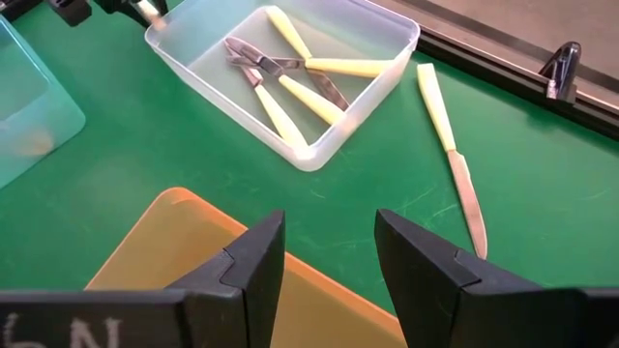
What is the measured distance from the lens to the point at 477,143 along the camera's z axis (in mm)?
321

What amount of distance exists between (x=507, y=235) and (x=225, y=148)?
0.960 feet

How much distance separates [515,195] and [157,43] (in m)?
0.41

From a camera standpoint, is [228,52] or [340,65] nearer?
[340,65]

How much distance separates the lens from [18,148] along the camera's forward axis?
34.5 centimetres

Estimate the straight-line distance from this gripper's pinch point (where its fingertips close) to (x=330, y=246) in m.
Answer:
0.19

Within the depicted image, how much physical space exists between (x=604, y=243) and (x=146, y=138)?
1.540ft

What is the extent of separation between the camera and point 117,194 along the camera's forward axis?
1.131 ft

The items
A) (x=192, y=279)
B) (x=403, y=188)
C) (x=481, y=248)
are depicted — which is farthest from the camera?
(x=403, y=188)

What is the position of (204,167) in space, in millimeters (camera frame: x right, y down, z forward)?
(-114, -8, 347)

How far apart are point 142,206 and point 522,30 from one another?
0.48 meters

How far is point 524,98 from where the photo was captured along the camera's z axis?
334 millimetres

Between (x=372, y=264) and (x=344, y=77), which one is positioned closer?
(x=372, y=264)

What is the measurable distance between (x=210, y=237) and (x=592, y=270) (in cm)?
33.9

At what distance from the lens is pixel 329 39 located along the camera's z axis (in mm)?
400

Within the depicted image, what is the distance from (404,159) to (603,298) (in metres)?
0.29

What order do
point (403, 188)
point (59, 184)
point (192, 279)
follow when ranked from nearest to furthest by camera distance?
point (192, 279)
point (403, 188)
point (59, 184)

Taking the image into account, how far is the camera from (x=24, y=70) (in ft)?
1.46

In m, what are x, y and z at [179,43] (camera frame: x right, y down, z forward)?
(-0.157, -0.161, 0.385)

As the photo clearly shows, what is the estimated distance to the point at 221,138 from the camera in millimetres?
360

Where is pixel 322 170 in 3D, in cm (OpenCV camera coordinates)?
(1.5, -0.4, 32.9)

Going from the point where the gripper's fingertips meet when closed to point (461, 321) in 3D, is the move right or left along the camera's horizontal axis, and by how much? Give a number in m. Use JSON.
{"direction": "right", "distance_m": 0.020}

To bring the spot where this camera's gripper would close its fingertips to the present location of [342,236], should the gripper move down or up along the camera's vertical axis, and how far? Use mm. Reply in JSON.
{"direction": "down", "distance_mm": 40}

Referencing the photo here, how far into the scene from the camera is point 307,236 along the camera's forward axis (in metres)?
0.30

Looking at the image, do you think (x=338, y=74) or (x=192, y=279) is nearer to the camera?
(x=192, y=279)

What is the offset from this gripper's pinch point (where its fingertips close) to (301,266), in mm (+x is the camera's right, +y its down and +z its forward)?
(-17, 65, 180)

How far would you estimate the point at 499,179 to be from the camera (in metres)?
0.30
